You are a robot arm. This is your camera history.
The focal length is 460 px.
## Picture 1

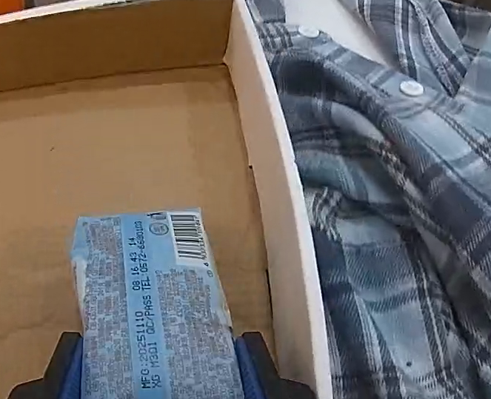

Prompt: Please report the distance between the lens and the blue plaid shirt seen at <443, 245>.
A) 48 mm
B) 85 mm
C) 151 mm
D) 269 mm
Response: C)

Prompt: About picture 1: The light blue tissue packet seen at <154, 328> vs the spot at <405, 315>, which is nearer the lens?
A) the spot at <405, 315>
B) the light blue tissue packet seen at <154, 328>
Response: B)

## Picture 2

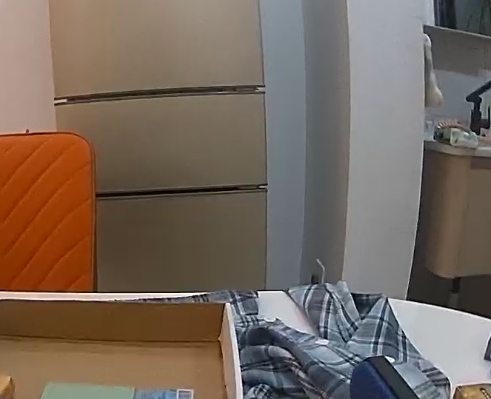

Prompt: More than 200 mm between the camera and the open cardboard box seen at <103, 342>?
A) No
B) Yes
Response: B)

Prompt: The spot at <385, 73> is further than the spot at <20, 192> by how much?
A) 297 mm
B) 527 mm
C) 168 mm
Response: B)

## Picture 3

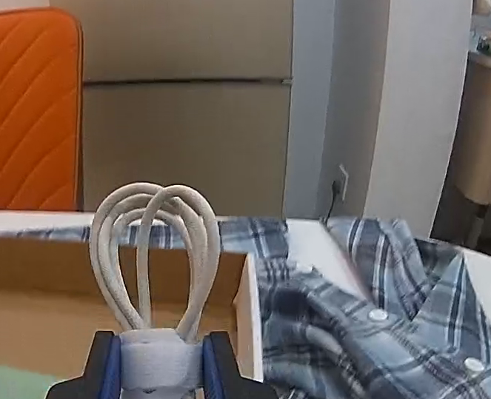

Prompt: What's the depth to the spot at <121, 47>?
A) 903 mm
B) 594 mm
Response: A)

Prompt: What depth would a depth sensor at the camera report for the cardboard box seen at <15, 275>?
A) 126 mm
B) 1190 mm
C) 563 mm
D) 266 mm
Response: D)

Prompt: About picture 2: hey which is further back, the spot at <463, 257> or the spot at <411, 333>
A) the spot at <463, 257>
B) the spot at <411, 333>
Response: A)

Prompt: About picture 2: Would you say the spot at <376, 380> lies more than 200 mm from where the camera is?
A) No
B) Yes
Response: A)

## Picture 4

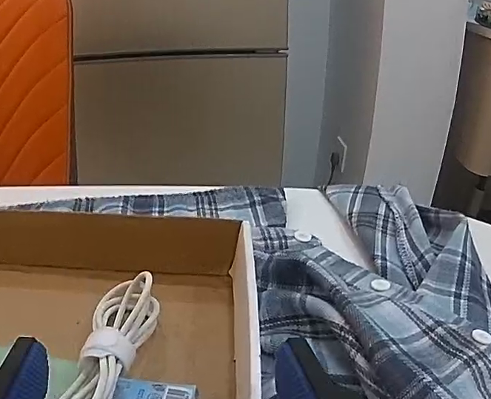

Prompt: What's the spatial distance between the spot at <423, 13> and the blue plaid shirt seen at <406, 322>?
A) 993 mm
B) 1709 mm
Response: A)

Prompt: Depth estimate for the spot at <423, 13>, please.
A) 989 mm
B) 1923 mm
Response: A)

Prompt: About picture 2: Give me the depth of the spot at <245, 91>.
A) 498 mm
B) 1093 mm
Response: B)

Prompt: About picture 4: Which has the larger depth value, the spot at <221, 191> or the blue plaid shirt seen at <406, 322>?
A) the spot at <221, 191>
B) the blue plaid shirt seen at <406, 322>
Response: A)

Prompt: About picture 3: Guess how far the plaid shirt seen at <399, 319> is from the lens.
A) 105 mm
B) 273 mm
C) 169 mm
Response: B)

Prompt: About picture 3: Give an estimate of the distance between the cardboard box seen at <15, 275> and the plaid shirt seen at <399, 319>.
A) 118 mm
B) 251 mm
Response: B)

